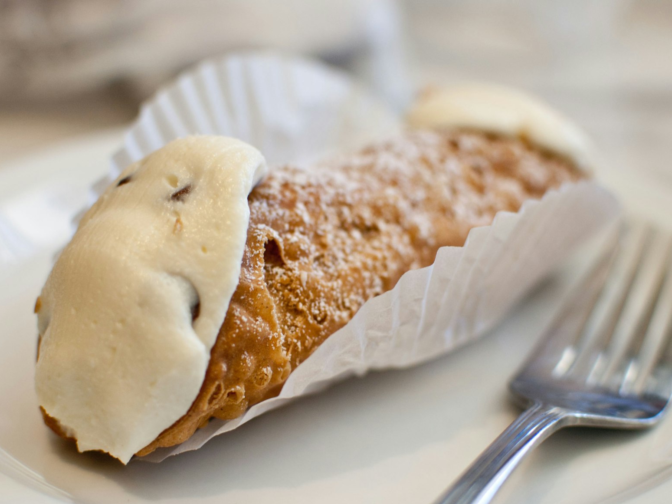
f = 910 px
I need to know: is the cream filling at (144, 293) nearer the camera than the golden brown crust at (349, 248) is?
yes

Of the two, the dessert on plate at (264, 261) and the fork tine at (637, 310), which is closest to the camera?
Closer: the dessert on plate

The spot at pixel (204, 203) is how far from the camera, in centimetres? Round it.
Around 12 centimetres.

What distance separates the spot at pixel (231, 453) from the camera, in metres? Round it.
Somewhere near 0.12 metres.

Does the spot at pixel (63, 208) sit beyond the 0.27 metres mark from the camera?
no

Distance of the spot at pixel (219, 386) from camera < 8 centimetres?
no

